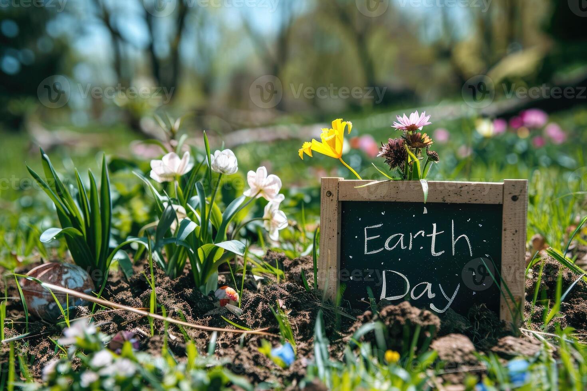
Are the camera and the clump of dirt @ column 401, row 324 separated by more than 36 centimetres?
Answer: Yes.
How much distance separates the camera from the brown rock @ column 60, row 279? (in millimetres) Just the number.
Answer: 749
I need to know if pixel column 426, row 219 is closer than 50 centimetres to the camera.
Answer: No.
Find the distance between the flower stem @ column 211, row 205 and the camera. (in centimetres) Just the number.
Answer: 72.3
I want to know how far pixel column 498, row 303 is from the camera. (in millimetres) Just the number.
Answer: 660
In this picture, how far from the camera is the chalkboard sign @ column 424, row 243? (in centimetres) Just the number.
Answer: 68.4
